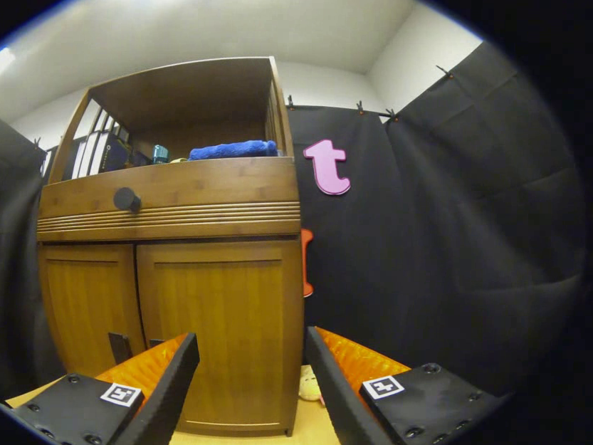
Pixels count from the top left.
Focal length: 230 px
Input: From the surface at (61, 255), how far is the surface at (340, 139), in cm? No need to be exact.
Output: Roughly 117 cm in a straight line.
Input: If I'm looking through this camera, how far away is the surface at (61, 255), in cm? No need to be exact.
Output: Around 26 cm.
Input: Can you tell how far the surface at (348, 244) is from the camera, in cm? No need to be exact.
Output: About 96 cm.
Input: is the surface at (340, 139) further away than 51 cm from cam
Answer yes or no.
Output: Yes
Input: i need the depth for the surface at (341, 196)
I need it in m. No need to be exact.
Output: Around 0.99 m.
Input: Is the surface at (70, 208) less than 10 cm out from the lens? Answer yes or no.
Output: No
